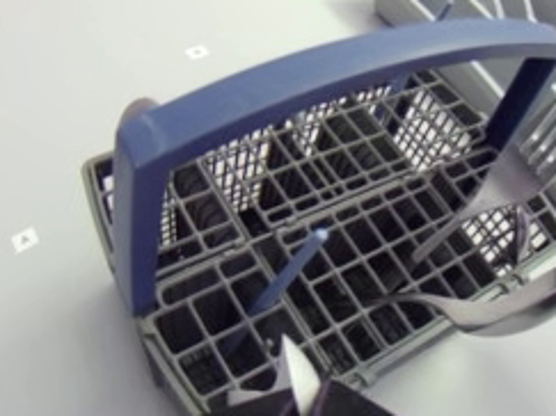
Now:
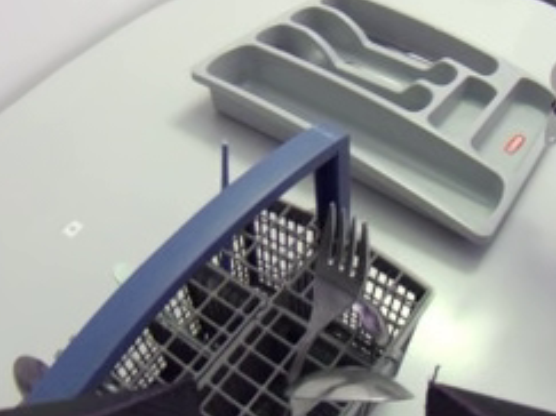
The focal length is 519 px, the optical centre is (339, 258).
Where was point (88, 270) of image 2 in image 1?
hidden
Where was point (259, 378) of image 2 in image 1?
[389, 240]
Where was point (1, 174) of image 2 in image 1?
out of view
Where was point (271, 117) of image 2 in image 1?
hidden
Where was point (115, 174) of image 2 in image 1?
[256, 23]
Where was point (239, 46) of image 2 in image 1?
out of view
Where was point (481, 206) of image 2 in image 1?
out of view
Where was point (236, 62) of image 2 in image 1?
out of view
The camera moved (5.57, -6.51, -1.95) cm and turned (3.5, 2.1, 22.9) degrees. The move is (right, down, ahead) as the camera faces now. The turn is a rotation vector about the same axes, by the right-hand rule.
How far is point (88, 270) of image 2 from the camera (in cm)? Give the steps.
Match in image 1: hidden, so can't triangulate
Depth ≈ 43.4 cm
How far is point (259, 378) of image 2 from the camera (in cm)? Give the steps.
Match in image 1: (389, 240)
Lens distortion: small
With the camera's turn undone = (389, 240) rotated by (-3.5, -2.1, -22.9) degrees = (366, 257)
Parallax in y = 257 - 378 = -121 px
Pixels from centre = 257 - 258 = -1 px
Depth = (focal length * move down - pixels from centre * move ahead) / parallax = (519 * (-6.51) - (-1) * (-1.95)) / (-121) = (-3378.69 - 1.95) / (-121) = -3380.64 / (-121) = 27.9 cm
